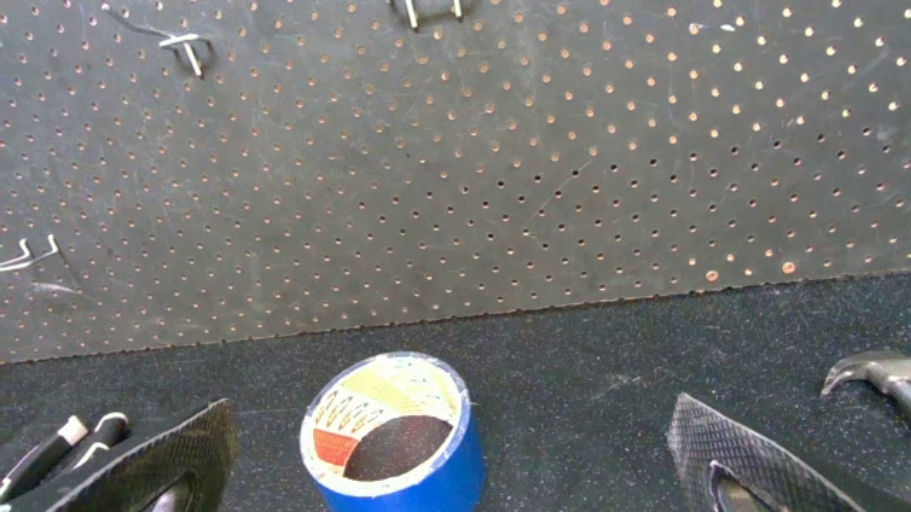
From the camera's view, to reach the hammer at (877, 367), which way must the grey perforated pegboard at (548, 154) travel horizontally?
Right.
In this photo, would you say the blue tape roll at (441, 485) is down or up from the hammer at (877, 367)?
Down.
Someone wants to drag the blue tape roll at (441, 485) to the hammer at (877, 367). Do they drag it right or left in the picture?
Right.
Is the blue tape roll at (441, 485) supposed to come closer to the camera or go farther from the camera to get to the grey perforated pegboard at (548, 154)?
Farther.
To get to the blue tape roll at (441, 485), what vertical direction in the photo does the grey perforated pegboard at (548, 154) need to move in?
Down.
